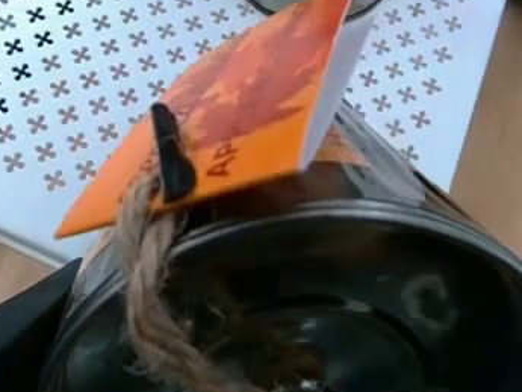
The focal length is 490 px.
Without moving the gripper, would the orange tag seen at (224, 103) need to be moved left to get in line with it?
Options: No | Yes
No
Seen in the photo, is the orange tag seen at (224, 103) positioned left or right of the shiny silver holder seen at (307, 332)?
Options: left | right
left
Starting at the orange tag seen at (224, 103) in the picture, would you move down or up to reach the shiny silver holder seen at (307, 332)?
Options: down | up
down
